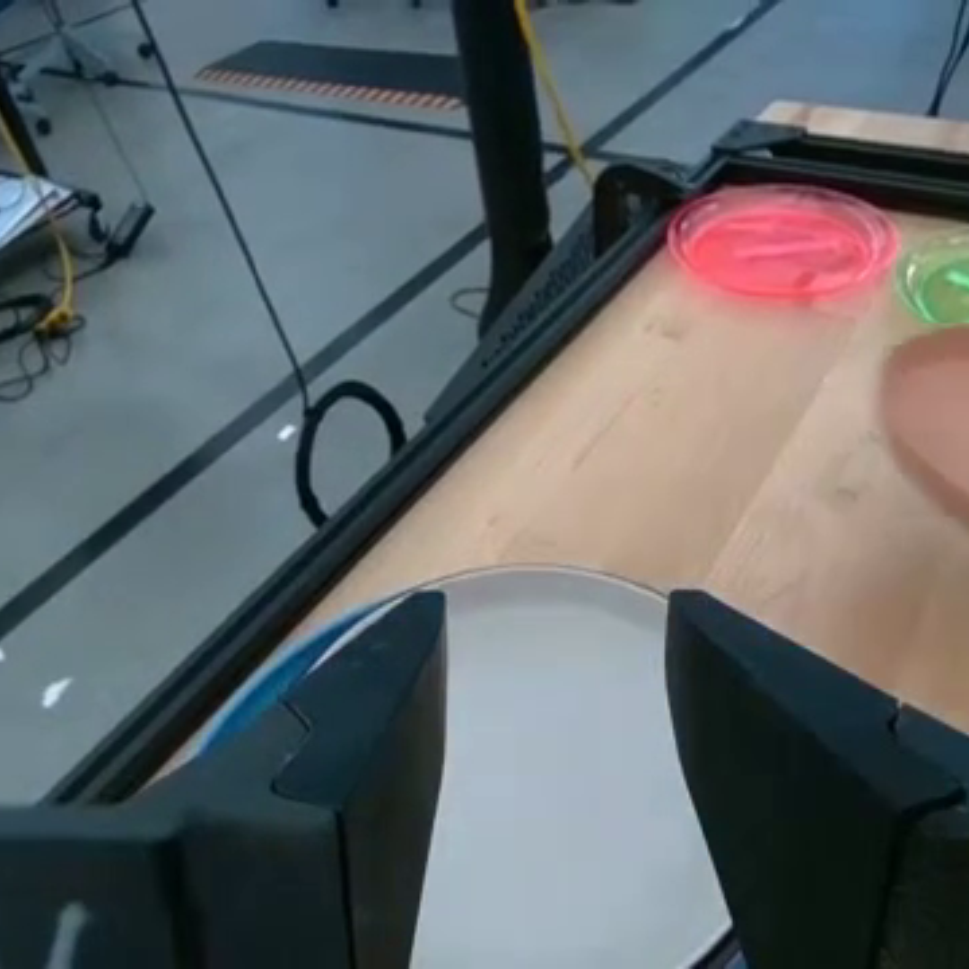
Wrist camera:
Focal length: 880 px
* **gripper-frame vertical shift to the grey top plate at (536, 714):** down: 16.0 cm
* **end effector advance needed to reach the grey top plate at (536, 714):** 22.1 cm
